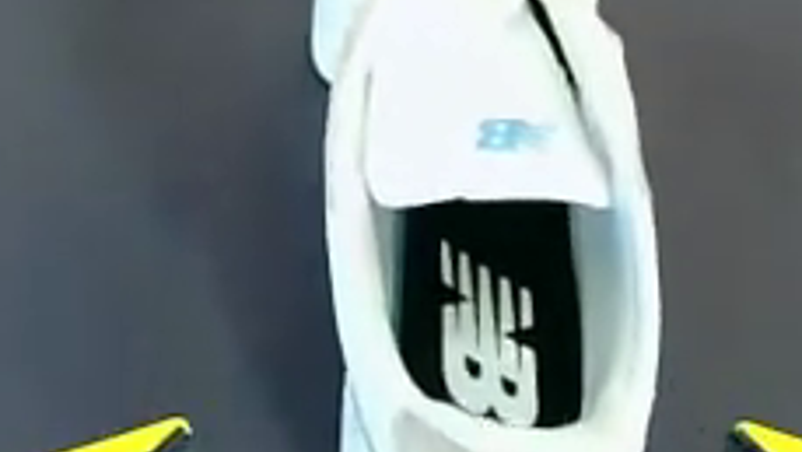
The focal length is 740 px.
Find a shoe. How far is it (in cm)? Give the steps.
Position in the image: (488, 180)
Edge pixels: (326, 198), (644, 178)
Span in the image = √((644 - 326)² + (198 - 178)²) = 319 px
Physical span ≈ 8.6 cm
Distance = focal length · physical span / span in the image = 740 · 8.6 / 319 = 19.9 cm
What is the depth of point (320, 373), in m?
0.25
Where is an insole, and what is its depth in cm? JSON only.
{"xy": [488, 271], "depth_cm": 23.4}
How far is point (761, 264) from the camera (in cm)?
28.5
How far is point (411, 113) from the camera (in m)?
0.19
